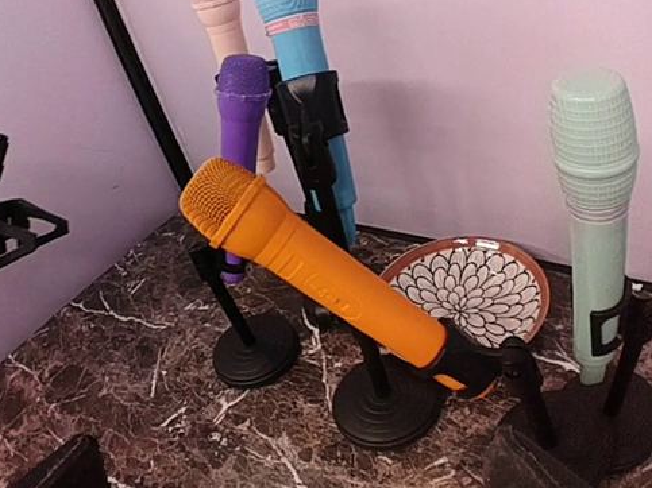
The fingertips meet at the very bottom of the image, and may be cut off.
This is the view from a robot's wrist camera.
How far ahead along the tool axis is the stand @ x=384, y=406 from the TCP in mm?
~247 millimetres
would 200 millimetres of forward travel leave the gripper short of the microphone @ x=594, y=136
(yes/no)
no
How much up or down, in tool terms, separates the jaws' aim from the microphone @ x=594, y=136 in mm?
52 millimetres up
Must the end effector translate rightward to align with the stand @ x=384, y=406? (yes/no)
yes
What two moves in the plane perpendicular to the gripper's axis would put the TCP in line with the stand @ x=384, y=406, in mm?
85 millimetres right; 248 millimetres down
